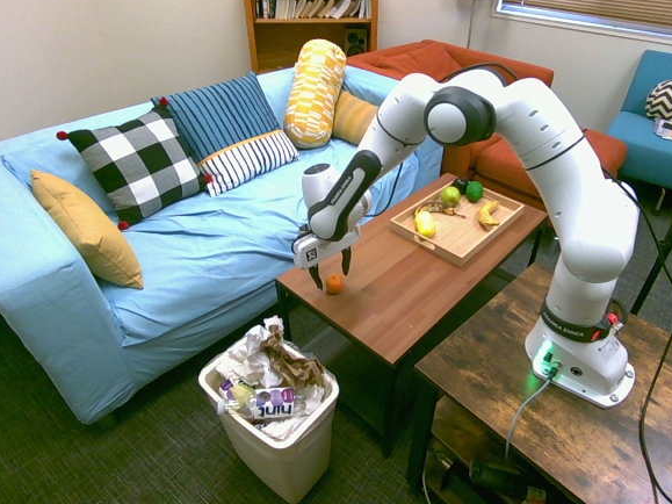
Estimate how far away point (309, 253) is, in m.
1.182
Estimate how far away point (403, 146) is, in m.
0.927
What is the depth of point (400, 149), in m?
0.930
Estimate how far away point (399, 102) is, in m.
0.879
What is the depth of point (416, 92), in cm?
85.7
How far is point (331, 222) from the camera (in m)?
1.014
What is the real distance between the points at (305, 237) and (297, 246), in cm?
3.1
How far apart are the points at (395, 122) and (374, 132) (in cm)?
5.5
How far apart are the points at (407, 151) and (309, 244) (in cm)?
38.0
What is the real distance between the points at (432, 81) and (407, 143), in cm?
12.7
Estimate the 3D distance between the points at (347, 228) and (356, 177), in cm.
13.3
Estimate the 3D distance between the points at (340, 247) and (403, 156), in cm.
38.9
